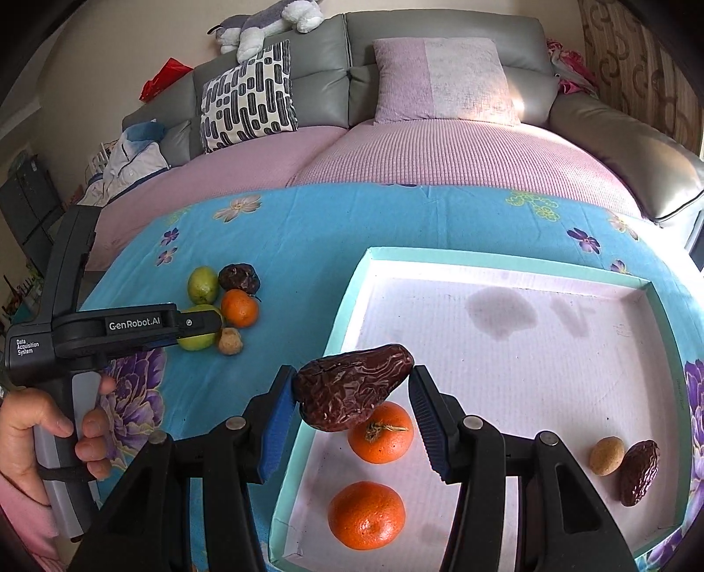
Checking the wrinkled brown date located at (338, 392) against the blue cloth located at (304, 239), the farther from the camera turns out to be the blue cloth.
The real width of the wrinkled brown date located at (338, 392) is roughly 1.2 inches.
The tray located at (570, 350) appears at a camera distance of 6.0 inches.
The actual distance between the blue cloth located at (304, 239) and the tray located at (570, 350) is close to 11.2 inches.
